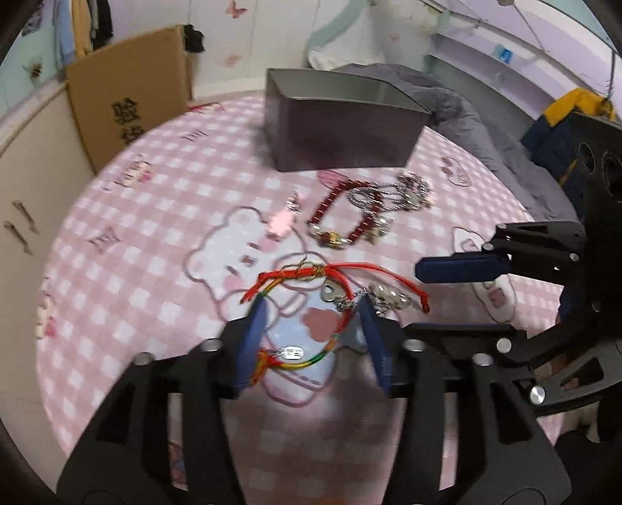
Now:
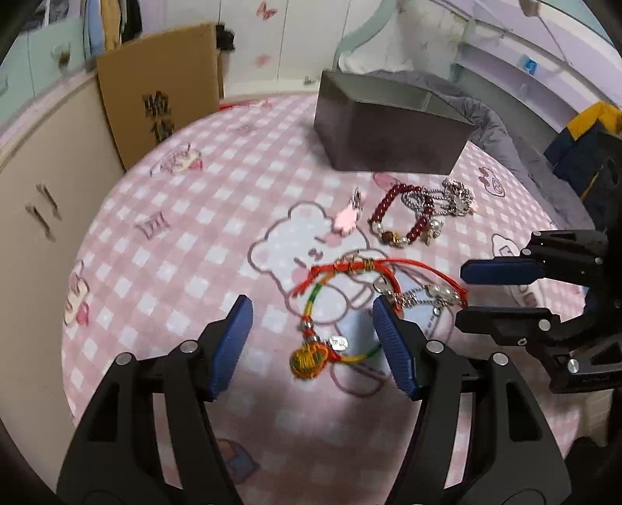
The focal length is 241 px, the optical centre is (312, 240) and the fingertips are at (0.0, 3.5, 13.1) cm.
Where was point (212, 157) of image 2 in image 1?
[160, 167]
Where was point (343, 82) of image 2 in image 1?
[282, 80]
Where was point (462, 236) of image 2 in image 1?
[415, 232]
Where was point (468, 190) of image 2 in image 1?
[425, 182]
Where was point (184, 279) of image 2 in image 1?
[129, 291]
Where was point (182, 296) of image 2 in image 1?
[127, 307]
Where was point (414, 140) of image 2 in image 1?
[366, 134]
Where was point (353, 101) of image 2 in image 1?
[289, 98]
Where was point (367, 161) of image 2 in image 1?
[313, 159]
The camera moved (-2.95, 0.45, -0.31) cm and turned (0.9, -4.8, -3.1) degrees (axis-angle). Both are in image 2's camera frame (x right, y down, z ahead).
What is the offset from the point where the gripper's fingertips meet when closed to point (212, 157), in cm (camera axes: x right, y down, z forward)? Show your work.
Match in image 1: (160, 167)
Lens distortion: too large to triangulate
Estimated depth ≈ 19.4 cm
Right of the camera ≈ -9.0 cm
Down from the camera ≈ -7.4 cm
Offset = (right, down, depth) - fingertips = (-9.0, -7.4, 19.4) - (0.0, 3.5, 13.1) = (-9.0, -10.9, 6.3) cm
Would the fingertips close on that exact spot? no
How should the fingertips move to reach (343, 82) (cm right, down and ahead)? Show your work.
Match in image 1: (282, 80)
Lens distortion: too large to triangulate
Estimated depth ≈ 21.2 cm
Right of the camera ≈ 3.2 cm
Down from the camera ≈ -16.6 cm
Offset = (right, down, depth) - fingertips = (3.2, -16.6, 21.2) - (0.0, 3.5, 13.1) = (3.2, -20.1, 8.1) cm
Would the fingertips close on that exact spot? no
